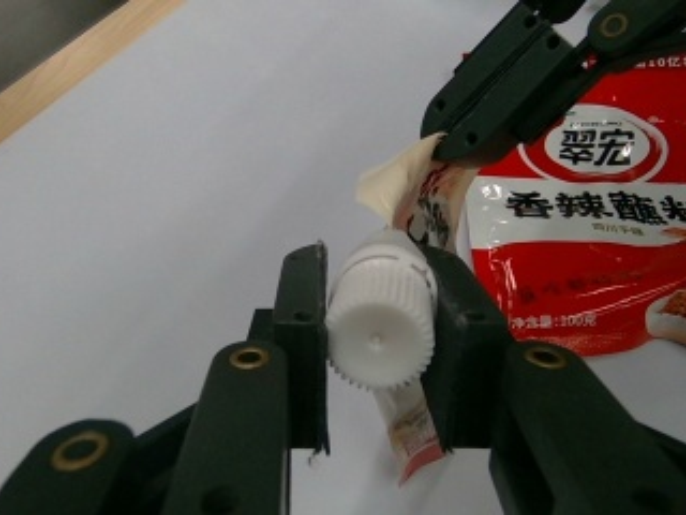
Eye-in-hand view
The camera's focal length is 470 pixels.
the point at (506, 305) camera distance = 9 inches
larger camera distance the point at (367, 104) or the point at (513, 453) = The point at (367, 104)
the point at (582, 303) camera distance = 9 inches
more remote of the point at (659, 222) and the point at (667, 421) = The point at (659, 222)
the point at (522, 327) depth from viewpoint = 9 inches
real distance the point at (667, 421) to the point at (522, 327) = 3 inches
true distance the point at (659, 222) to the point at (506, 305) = 4 inches
